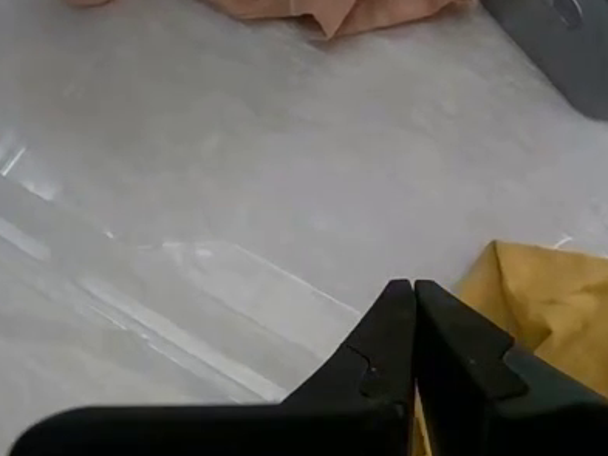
Need depth of the plastic sheet at [175, 291] from the camera. approx. 27.8 cm
Estimate the camera's range to the spot at [56, 297]. approx. 29.3 cm
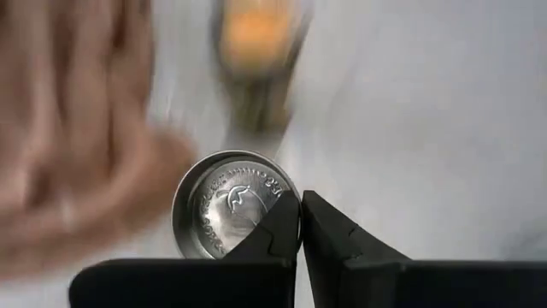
Need depth of the spot at [428, 103] from the camera. approx. 24.7 cm
Estimate the camera's range to the spot at [457, 252]. approx. 21.0 cm
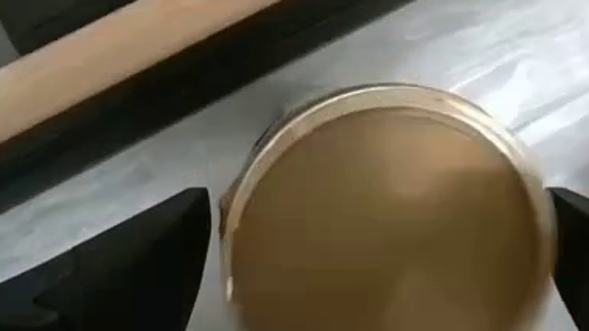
Need depth of the spot at [454, 90] from the camera. approx. 19.0 cm
Estimate the camera's range to the tan lid at [381, 241]. approx. 9.5 cm
